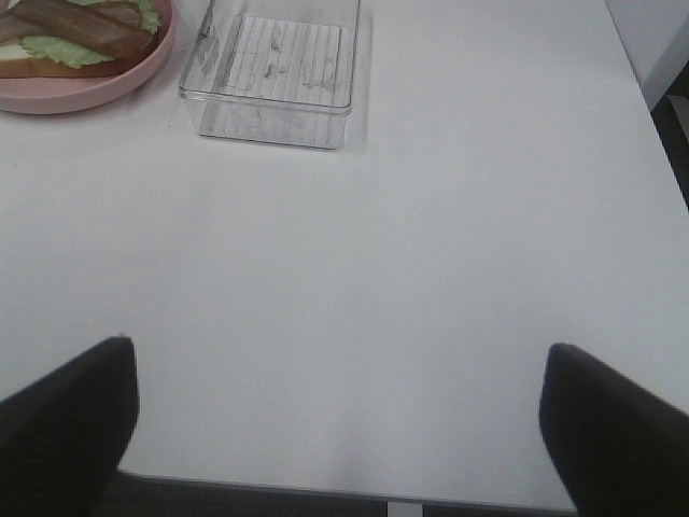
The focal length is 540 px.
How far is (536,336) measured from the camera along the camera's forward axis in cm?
36.0

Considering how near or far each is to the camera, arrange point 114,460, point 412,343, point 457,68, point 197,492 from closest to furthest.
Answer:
point 114,460 → point 197,492 → point 412,343 → point 457,68

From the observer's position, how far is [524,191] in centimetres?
43.3

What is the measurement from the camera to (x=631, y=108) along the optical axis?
50.2 cm

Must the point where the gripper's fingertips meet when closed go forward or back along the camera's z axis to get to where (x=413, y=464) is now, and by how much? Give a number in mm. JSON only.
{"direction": "forward", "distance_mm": 189}

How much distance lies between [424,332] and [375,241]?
0.077 m

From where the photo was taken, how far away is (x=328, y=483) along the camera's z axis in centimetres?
30.0

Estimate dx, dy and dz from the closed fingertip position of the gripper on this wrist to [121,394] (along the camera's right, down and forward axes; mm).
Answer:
(-45, 0, -11)

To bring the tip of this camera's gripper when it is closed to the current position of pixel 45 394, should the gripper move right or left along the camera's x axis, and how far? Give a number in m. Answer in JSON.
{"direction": "left", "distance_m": 0.049}

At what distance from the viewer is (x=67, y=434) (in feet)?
0.296

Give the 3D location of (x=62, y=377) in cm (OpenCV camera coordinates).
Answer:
(-4.9, 2.4, 9.4)

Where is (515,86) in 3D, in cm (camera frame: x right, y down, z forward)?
(15.9, -14.3, 50.7)

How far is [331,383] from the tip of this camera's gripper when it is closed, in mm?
220

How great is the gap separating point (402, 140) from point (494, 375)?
0.210m

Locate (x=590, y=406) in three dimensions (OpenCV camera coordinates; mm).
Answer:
(46, 31, 102)

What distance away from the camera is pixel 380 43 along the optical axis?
529 mm

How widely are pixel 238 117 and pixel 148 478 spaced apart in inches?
10.20

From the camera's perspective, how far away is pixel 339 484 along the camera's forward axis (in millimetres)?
301

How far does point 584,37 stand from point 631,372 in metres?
0.364

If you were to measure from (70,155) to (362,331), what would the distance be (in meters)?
0.265

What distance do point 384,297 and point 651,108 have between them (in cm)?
37.1

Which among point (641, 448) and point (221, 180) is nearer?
point (641, 448)

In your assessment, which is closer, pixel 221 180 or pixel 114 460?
pixel 114 460

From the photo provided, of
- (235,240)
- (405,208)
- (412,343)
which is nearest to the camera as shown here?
(412,343)

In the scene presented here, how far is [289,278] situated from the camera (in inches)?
14.66

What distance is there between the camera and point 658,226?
0.423 m

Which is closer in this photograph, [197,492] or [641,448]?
[641,448]
